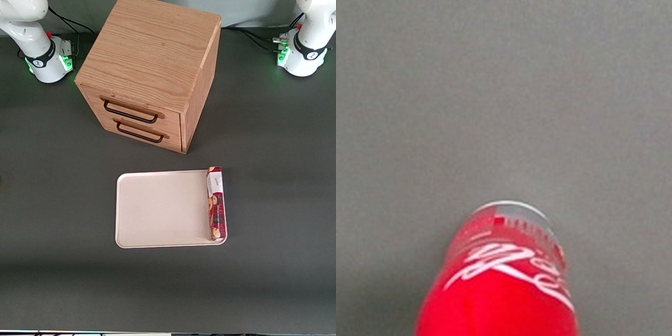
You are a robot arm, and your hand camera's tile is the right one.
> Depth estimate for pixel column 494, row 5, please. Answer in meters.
0.296 meters.
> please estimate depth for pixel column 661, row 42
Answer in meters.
0.297 meters.
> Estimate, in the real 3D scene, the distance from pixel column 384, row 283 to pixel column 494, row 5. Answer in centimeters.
13.6 centimeters.
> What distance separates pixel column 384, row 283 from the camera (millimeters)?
311 millimeters.
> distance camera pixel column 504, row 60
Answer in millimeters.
298 millimeters.
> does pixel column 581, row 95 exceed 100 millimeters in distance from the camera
Yes.
